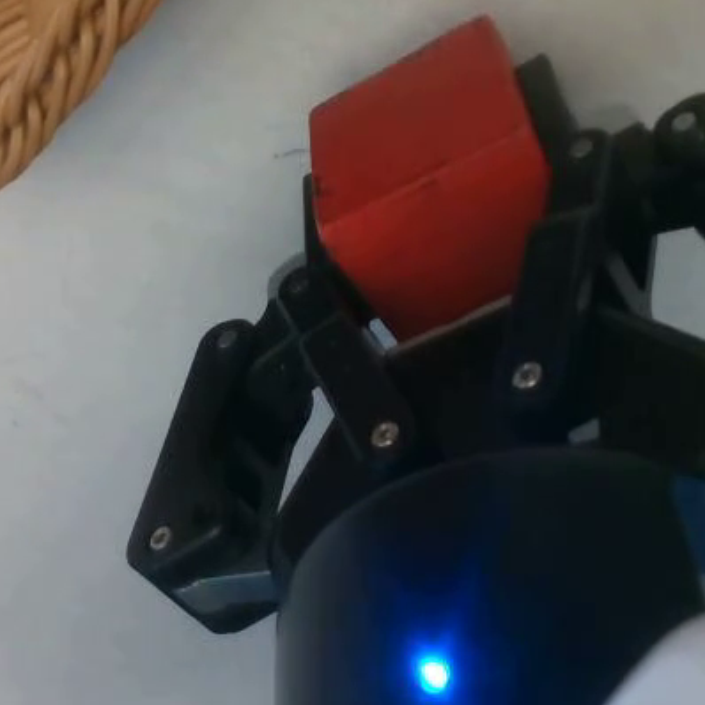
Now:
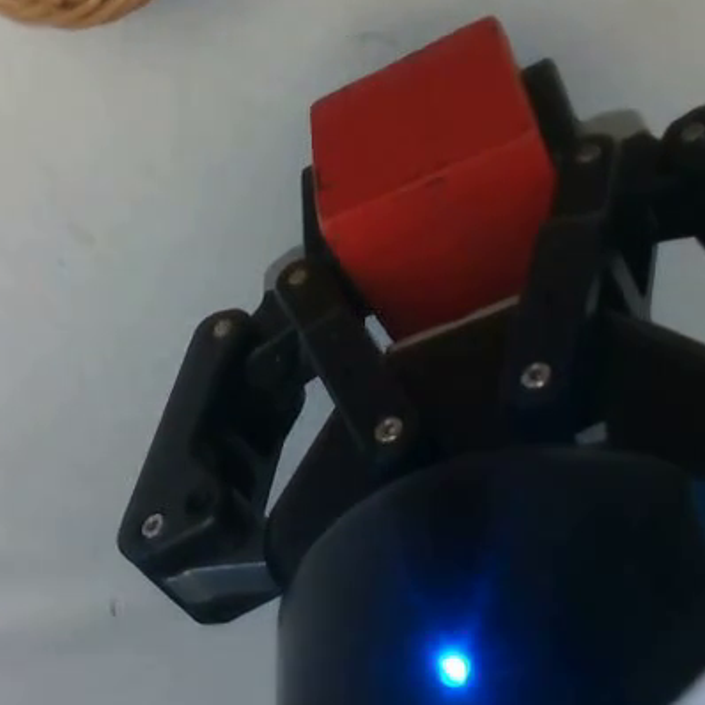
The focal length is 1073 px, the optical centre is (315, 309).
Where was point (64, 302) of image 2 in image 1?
[26, 459]
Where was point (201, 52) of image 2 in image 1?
[121, 188]
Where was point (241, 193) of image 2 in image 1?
[194, 325]
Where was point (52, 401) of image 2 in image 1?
[34, 559]
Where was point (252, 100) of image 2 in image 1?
[186, 229]
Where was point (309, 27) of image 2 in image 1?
[233, 147]
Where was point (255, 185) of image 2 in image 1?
[207, 315]
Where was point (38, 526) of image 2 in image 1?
[45, 685]
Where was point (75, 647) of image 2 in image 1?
out of view
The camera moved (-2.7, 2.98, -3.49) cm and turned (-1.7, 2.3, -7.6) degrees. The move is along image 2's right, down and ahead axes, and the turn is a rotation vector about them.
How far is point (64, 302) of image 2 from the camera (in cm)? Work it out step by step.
Match in image 1: (26, 459)
Lens distortion: small
Without the rotation = (26, 459) rotated by (1.7, -2.3, 7.6) degrees = (-35, 386)
Disparity in x = -35 - 64 = -99 px
Pixels from centre = -35 - 315 = -350 px
Depth = (focal length * move right - pixels from centre * move ahead) / disparity = (1073 * (-2.7) - (-350) * (-3.49)) / (-99) = (-2897.1 - 1221.5) / (-99) = -4118.6 / (-99) = 41.6 cm
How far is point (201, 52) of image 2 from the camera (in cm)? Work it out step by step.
Match in image 1: (121, 188)
Lens distortion: small
Without the rotation = (121, 188) rotated by (1.7, -2.3, 7.6) degrees = (96, 127)
Disparity in x = 96 - 201 = -105 px
Pixels from centre = 96 - 315 = -219 px
Depth = (focal length * move right - pixels from centre * move ahead) / disparity = (1073 * (-2.7) - (-219) * (-3.49)) / (-105) = (-2897.1 - 764.31) / (-105) = -3661.41 / (-105) = 34.9 cm
